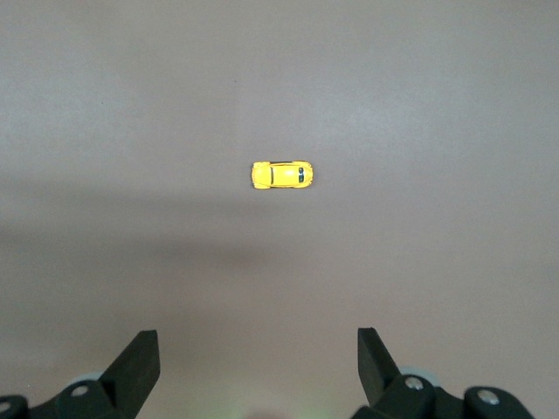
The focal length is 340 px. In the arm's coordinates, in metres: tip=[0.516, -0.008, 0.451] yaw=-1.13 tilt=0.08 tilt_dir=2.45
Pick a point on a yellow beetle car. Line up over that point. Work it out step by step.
Yellow beetle car: at (268, 174)
Where the gripper would land: (291, 205)
Offset right in the image ≈ -0.036 m
Offset up in the image ≈ 0.059 m
Image right, in the arm's axes = (cos(yaw), sin(yaw)) = (cos(-1.13), sin(-1.13)) = (0.427, -0.904)
Image up, in the arm's axes = (-sin(yaw), cos(yaw)) = (0.904, 0.427)
Move = offset right · image right + offset up · image up = -0.036 · (0.427, -0.904) + 0.059 · (0.904, 0.427) = (0.038, 0.058) m
New position = tip + move = (0.516, -0.008) + (0.038, 0.058) = (0.554, 0.050) m
Length of the move = √(0.038² + 0.058²) = 0.069 m
Lined up to begin with (within 0.02 m)? 0.069 ≥ 0.02, so no
